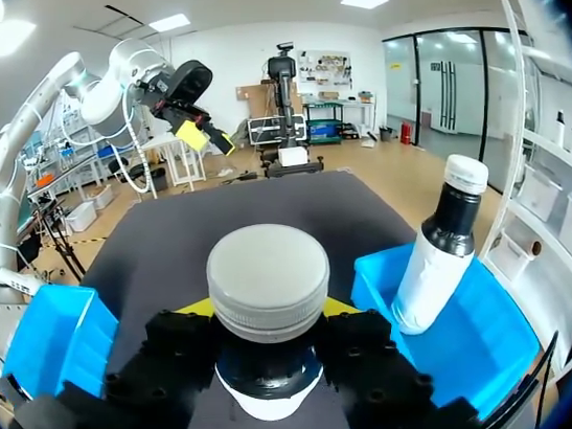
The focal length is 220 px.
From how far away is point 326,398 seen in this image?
163 millimetres

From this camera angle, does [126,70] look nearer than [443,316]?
No

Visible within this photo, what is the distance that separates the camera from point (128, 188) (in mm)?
2731

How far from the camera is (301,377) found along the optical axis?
0.273 ft

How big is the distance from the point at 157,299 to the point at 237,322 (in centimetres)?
29.1

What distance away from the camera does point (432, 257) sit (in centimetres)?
15.6

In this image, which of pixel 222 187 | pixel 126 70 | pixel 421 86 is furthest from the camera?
pixel 421 86

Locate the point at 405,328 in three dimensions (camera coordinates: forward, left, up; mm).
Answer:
(207, -141, -132)

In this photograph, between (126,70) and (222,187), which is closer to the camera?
(126,70)

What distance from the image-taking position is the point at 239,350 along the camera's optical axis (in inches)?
3.03

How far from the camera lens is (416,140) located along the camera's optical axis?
3511 mm

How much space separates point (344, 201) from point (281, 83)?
81.13 inches

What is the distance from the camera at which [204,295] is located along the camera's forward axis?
29.1cm

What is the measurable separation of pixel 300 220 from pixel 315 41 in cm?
438.3

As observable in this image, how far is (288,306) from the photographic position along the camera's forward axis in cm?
6.4

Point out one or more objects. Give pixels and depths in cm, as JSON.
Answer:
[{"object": "cap", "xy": [268, 309], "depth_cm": 6.2}]

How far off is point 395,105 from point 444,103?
1.339 metres

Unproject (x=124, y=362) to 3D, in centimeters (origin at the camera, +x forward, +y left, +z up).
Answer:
(17.7, 20.4, -19.0)
